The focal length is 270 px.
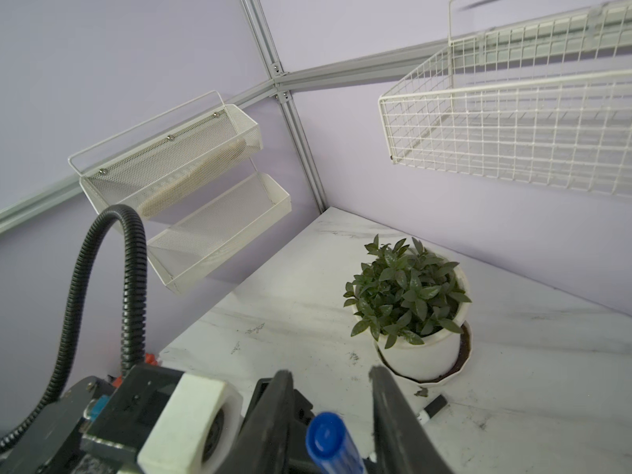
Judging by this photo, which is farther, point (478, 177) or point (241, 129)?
point (241, 129)

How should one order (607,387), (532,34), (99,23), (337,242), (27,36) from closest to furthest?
(532,34) < (607,387) < (27,36) < (99,23) < (337,242)

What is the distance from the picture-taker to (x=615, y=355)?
352 millimetres

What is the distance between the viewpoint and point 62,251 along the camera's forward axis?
1.844 ft

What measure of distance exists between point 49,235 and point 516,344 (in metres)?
0.86

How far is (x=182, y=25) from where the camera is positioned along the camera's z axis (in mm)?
568

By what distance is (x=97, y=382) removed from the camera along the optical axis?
0.591ft

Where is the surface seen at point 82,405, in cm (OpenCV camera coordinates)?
(-14.0, 9.5, 17.0)

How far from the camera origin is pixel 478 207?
47.6 centimetres

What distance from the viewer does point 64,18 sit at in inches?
18.52

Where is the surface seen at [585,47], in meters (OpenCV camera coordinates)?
(0.267, -0.175, 0.243)

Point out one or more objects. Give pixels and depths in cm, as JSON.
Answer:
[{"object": "black-ended pen", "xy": [432, 408], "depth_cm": 38.3}, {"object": "white plant pot", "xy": [426, 357], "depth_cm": 36.7}]

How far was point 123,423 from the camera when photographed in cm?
10.3

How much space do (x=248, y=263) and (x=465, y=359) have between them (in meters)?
0.61

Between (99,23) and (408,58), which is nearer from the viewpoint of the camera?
(408,58)

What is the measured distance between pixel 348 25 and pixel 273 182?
36.1 cm

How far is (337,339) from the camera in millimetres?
534

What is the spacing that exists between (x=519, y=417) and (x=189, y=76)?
2.716 feet
